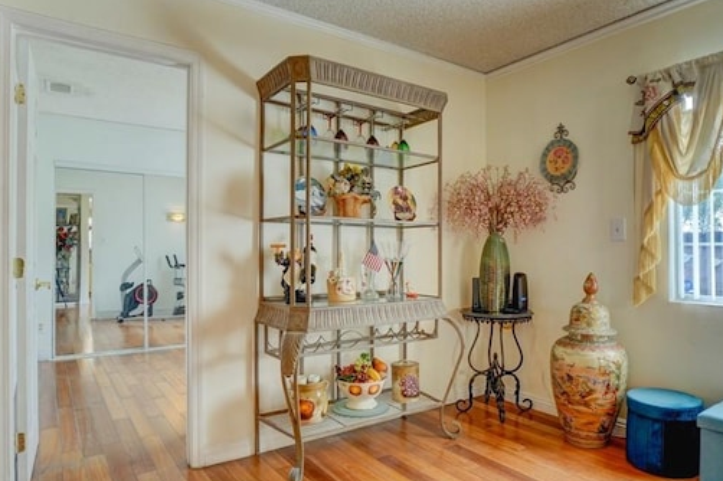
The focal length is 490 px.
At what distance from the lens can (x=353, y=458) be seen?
2.66m

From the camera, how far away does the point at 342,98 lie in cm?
303

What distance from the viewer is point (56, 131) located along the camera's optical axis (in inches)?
213

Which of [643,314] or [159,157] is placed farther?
[159,157]

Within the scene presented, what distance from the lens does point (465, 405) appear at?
11.5 feet

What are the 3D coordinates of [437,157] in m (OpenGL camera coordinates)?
(0.47, 0.52, -3.05)

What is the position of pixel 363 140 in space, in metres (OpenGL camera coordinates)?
(0.02, 0.64, -3.18)

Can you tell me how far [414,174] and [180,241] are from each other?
3.93 meters

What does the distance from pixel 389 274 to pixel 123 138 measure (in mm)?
4062

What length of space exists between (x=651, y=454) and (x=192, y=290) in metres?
2.43

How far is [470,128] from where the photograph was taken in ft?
12.2

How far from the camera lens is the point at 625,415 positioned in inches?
112

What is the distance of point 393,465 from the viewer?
255 centimetres

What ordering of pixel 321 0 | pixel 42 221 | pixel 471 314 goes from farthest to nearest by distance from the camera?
pixel 42 221
pixel 471 314
pixel 321 0

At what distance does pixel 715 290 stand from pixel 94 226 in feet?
19.4

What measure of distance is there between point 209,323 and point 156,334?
3.92 metres

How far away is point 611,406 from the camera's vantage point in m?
2.63

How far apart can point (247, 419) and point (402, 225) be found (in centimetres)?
140

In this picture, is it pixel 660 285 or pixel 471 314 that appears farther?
pixel 471 314

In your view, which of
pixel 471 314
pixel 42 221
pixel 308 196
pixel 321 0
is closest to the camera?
pixel 308 196

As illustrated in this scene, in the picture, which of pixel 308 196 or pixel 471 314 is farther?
pixel 471 314

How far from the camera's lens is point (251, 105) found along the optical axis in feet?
9.09

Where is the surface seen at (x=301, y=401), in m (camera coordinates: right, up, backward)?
(-0.30, -0.82, -2.57)
